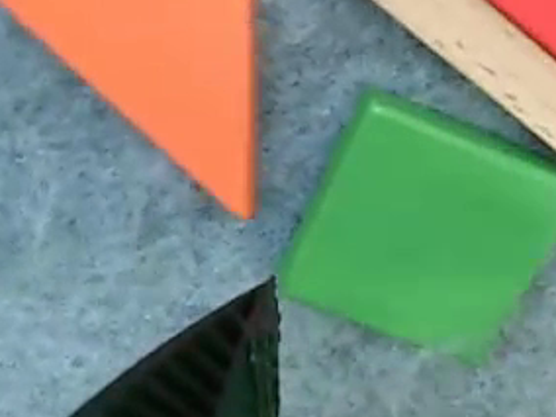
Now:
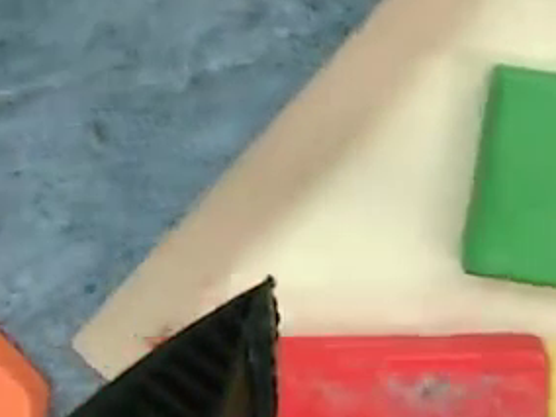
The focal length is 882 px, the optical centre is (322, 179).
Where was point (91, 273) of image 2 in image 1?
out of view
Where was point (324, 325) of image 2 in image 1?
out of view
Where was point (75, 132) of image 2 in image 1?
out of view
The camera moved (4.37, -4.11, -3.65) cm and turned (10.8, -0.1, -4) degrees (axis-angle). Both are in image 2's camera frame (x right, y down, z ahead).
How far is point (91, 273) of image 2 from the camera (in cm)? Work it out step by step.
Match in image 1: out of view, so can't triangulate
Estimated depth ≈ 16.2 cm
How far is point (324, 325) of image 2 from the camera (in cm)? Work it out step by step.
Match in image 1: out of view, so can't triangulate
Estimated depth ≈ 16.2 cm
